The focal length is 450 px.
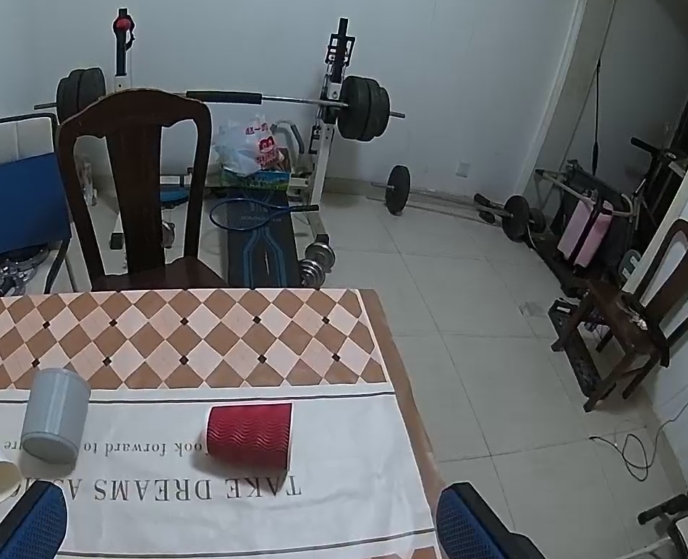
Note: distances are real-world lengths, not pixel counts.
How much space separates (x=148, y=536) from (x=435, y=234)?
7.214ft

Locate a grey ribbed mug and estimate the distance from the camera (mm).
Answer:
(55,415), 388 mm

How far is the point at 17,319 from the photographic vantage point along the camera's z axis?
546 millimetres

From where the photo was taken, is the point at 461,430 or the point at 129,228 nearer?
the point at 129,228

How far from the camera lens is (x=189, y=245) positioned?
1.190 metres

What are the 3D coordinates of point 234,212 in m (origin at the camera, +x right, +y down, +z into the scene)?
(-0.436, -0.279, 1.777)

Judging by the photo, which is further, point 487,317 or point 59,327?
point 487,317

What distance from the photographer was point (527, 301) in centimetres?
214.2

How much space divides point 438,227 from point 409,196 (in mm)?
273

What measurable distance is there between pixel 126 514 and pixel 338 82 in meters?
1.832

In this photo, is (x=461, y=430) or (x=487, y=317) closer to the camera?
(x=461, y=430)

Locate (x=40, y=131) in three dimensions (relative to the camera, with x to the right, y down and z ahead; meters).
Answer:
(-0.824, -0.472, 1.015)

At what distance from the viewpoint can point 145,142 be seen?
0.968m

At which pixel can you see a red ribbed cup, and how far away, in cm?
(248, 436), 44.2 cm

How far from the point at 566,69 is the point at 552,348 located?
1.598 m

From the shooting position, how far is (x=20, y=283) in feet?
3.093

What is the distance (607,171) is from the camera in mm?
2706

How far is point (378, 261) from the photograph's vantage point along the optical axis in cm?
204.6

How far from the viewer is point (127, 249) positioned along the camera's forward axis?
41.56 inches
